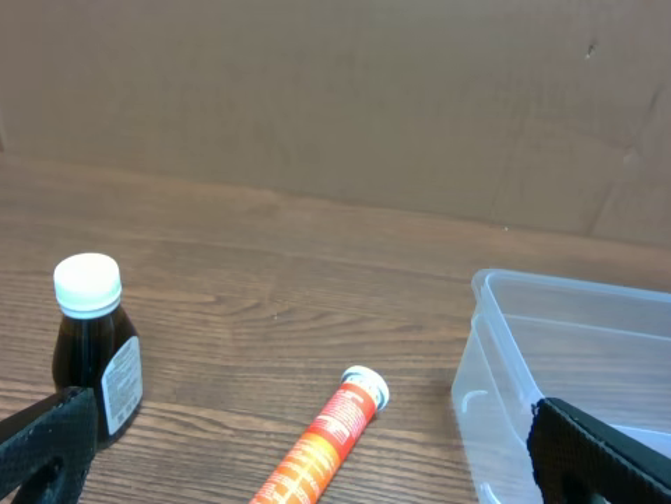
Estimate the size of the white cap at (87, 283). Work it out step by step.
Physical size ≈ 3.3 cm
Opposite edges: (84, 253), (91, 319)
Size in the image = √((91 - 84)² + (319 - 253)²) = 66 px
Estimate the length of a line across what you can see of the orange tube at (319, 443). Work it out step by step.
Physical size ≈ 2.6 cm
Opposite edges: (305, 432), (342, 460)
Size in the image = √((342 - 305)² + (460 - 432)²) = 46 px
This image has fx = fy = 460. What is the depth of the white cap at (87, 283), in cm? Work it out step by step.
Depth = focal length × physical size / size in the image = 460 × 3.3 / 66 = 23.0 cm
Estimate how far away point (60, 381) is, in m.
0.233
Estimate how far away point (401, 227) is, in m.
0.573
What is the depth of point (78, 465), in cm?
8.9
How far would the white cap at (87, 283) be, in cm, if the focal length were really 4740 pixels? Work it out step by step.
Depth = focal length × physical size / size in the image = 4740 × 3.3 / 66 = 237.0 cm
